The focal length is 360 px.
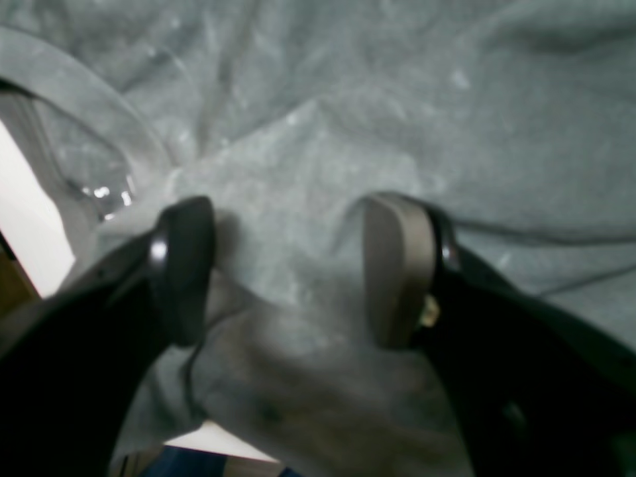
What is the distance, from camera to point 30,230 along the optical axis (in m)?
0.20

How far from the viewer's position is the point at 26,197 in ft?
0.61

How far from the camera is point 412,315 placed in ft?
0.28

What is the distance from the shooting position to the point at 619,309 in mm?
111

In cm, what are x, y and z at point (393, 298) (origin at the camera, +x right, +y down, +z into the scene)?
(1.8, 1.4, 8.6)

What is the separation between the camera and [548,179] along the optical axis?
0.10 m

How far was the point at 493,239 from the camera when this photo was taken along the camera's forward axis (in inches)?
4.51

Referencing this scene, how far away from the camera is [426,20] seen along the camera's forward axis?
104 millimetres

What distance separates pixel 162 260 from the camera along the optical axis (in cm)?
7.8

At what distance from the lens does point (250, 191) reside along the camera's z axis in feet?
0.40
